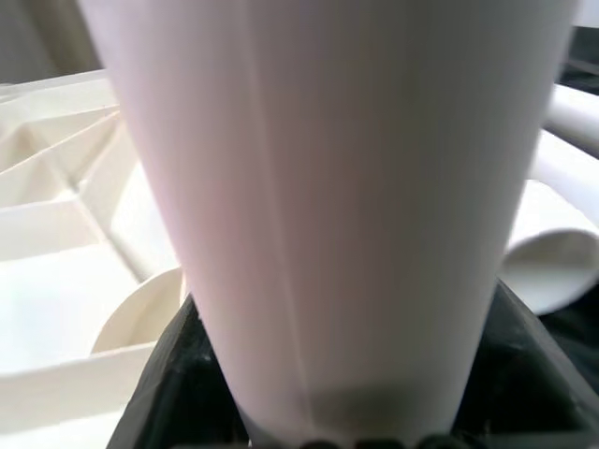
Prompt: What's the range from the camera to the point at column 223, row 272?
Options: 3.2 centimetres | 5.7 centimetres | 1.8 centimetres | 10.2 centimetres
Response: 5.7 centimetres

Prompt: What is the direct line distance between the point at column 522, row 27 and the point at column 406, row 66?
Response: 1.3 centimetres

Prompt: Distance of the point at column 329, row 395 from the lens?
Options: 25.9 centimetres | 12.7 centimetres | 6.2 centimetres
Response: 6.2 centimetres

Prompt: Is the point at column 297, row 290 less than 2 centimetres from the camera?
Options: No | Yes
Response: No

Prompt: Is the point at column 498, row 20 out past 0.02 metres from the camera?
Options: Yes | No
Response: Yes

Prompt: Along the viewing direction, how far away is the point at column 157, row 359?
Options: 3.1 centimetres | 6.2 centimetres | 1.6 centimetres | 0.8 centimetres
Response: 6.2 centimetres

